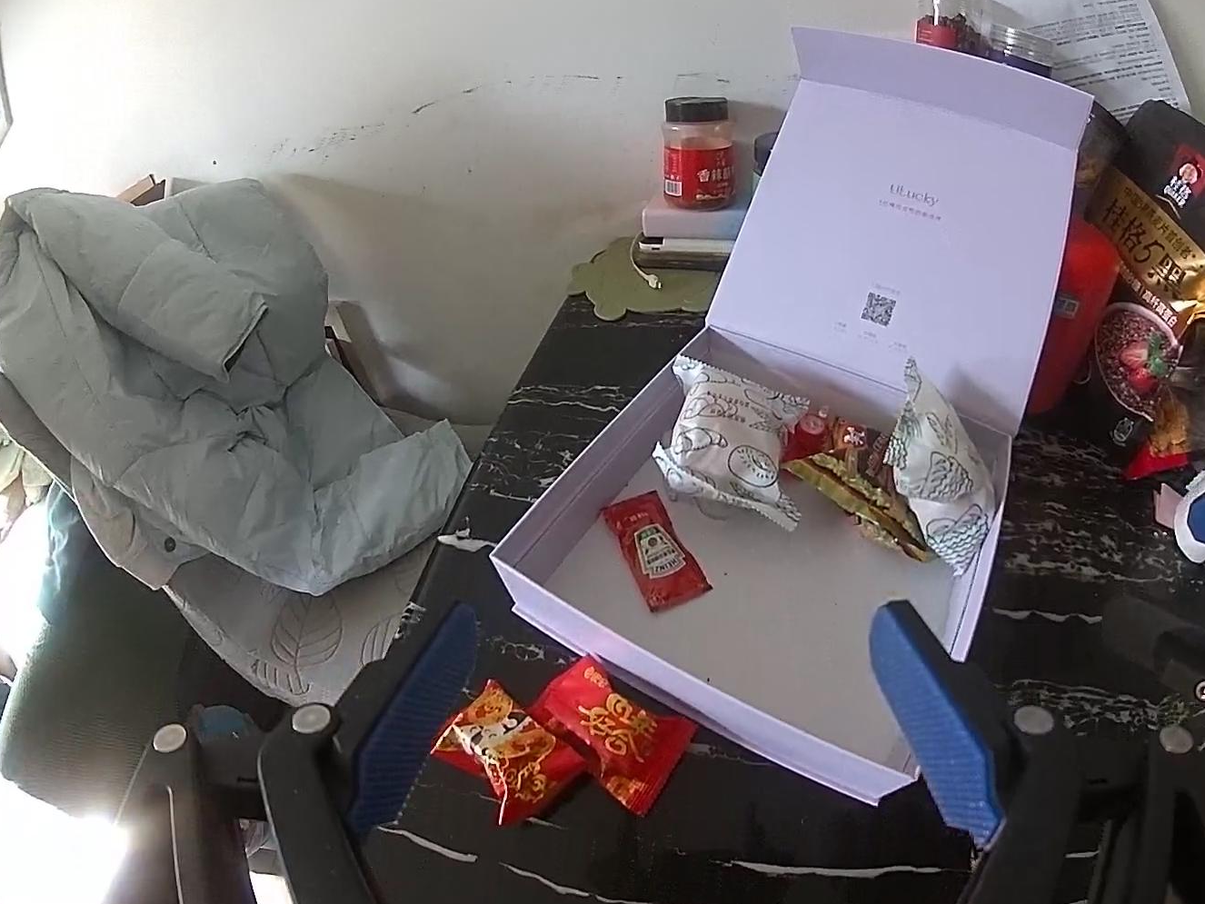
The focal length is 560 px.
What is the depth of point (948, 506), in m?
0.272
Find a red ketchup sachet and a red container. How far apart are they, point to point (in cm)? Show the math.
Red ketchup sachet: pixel (656, 554), depth ≈ 31.5 cm
Red container: pixel (1078, 318), depth ≈ 31.8 cm
Gap across the image ≈ 33.8 cm
Depth gap = 31.8 - 31.5 = 0.3 cm
Straight-line distance = √(gap across the image² + depth gap²) = √(33.8² + 0.3²) = 33.8 cm
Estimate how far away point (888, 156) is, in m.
0.340
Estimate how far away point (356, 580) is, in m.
0.622
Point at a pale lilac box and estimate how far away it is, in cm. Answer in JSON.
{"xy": [740, 720], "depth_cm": 22.4}
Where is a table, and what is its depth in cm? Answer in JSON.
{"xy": [692, 889], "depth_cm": 19.7}
